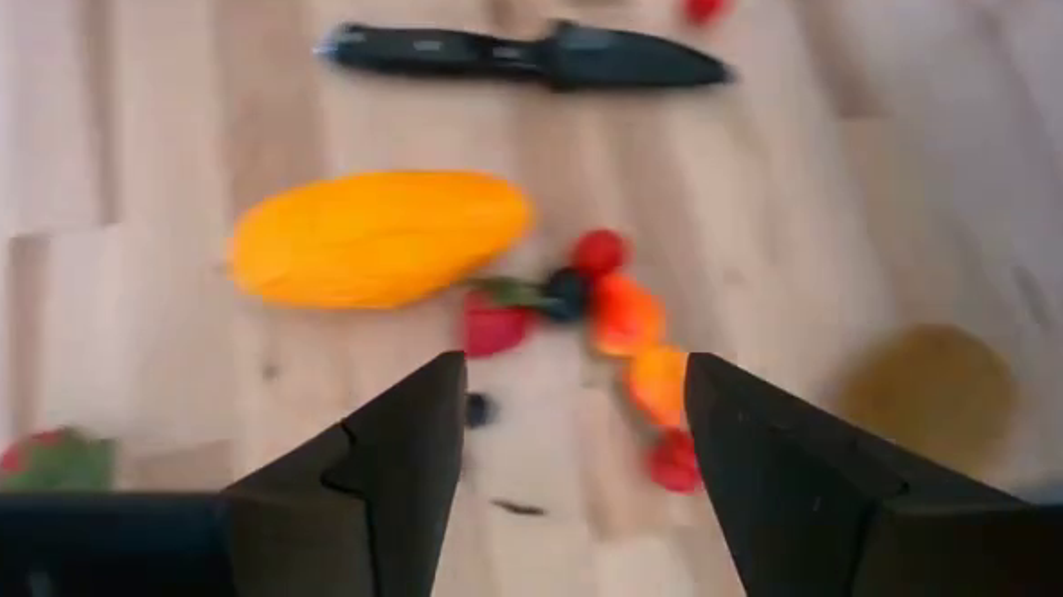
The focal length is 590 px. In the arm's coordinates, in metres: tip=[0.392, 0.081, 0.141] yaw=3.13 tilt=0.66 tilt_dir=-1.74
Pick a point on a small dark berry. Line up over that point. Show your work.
Small dark berry: pixel (479, 405)
Going straight down, the gripper lands at: (504, 417)
Gap right in the picture ≈ -0.012 m
Gap up in the picture ≈ 0.004 m
Picture right, in the arm's axes = (cos(yaw), sin(yaw)) = (cos(3.13), sin(3.13)) = (-1.000, 0.012)
Picture up, in the arm's axes = (-sin(yaw), cos(yaw)) = (-0.012, -1.000)
Move = gap right × picture right + gap up × picture up = -0.012 × (-1.000, 0.012) + 0.004 × (-0.012, -1.000) = (0.012, -0.004) m
Target = tip + move = (0.392, 0.081) + (0.012, -0.004) = (0.404, 0.077) m
Distance to move = √(0.012² + (-0.004)²) = 0.013 m
Lined up already (within 0.02 m)? 0.013 < 0.02, so yes
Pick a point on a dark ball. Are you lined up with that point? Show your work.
Dark ball: pixel (563, 308)
Going straight down, the gripper lands at: (504, 417)
Gap right in the picture ≈ 0.023 m
Gap up in the picture ≈ 0.045 m
Picture right, in the arm's axes = (cos(yaw), sin(yaw)) = (cos(3.13), sin(3.13)) = (-1.000, 0.012)
Picture up, in the arm's axes = (-sin(yaw), cos(yaw)) = (-0.012, -1.000)
Move = gap right × picture right + gap up × picture up = 0.023 × (-1.000, 0.012) + 0.045 × (-0.012, -1.000) = (-0.024, -0.045) m
Target = tip + move = (0.392, 0.081) + (-0.024, -0.045) = (0.368, 0.036) m
Distance to move = √((-0.024)² + (-0.045)²) = 0.051 m
Lined up (within 0.02 m)? 0.051 ≥ 0.02, so no
